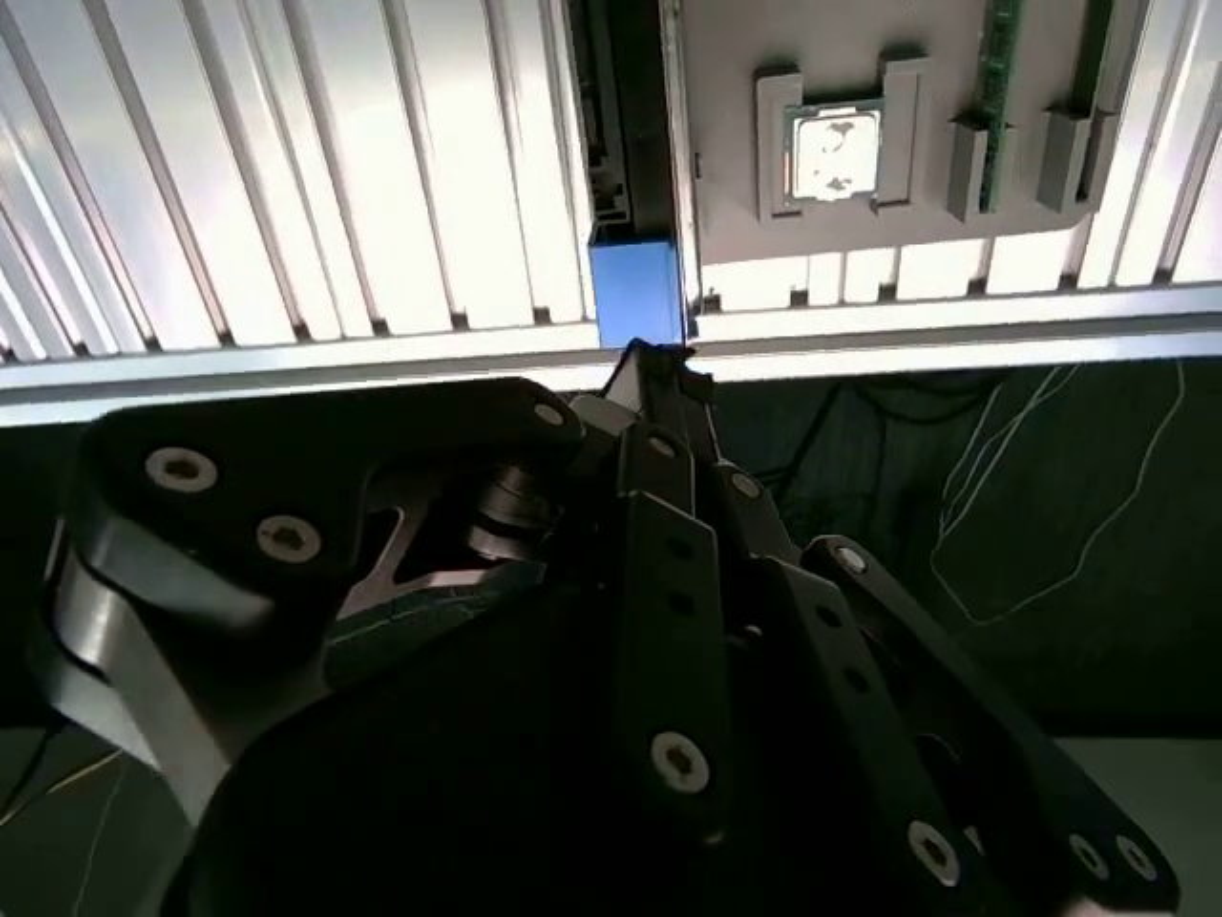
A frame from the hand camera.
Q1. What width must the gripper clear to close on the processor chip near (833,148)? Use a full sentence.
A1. The physical width of the processor chip near (833,148) comes out to 3.4 centimetres.

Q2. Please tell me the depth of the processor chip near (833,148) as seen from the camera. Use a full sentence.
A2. In this image, the depth of the processor chip near (833,148) is roughly 29.1 centimetres.

